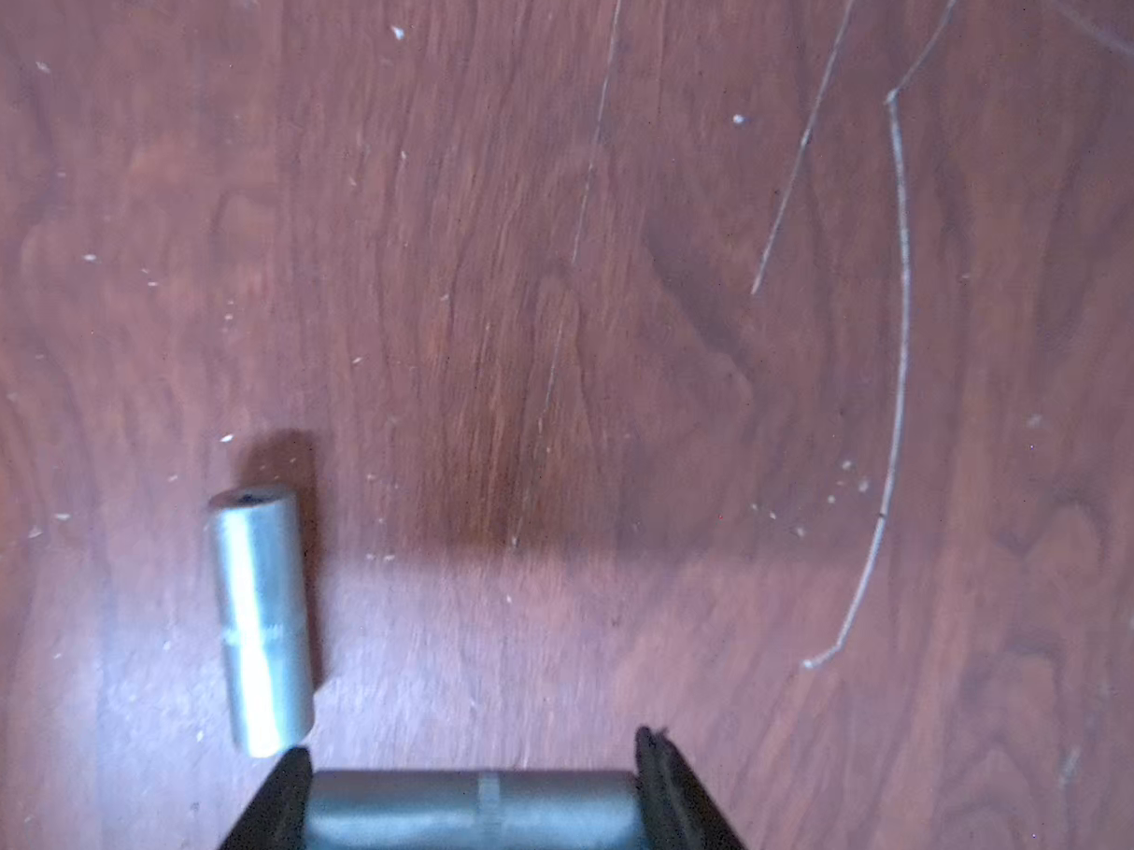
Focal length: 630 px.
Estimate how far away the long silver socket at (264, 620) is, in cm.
11.7
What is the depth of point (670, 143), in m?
0.124
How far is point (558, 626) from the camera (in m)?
0.138
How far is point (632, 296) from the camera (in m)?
0.128
